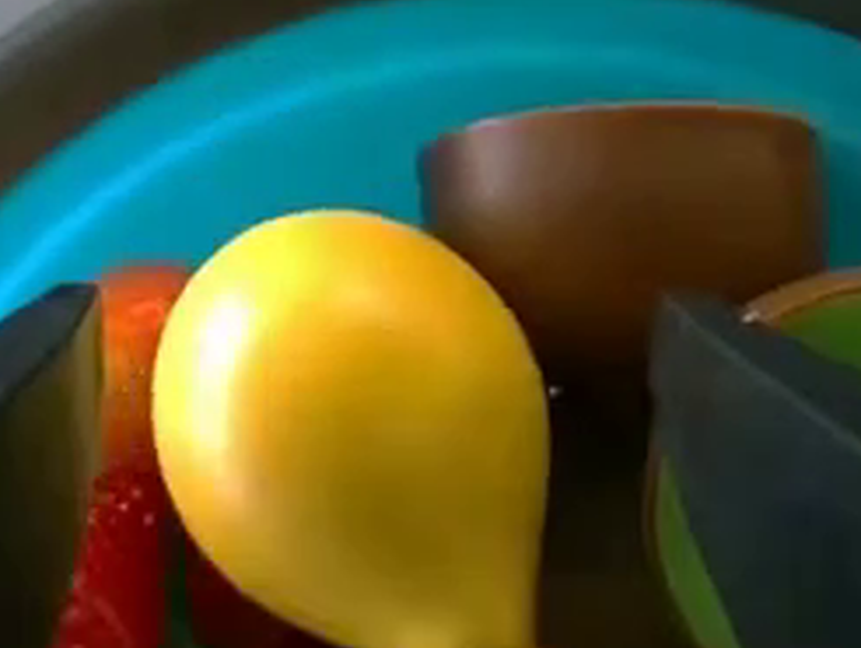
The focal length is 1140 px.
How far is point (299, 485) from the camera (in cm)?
11.0
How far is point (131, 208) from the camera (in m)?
0.162
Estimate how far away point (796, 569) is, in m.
0.081
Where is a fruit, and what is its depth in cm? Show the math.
Location: (351, 411)
Edges: (159, 450), (547, 450)
Size in the image = 547 - 159 = 388 px
Real size ≈ 4.0 cm
Distance = focal length · real size / size in the image = 1140 · 4.0 / 388 = 11.8 cm
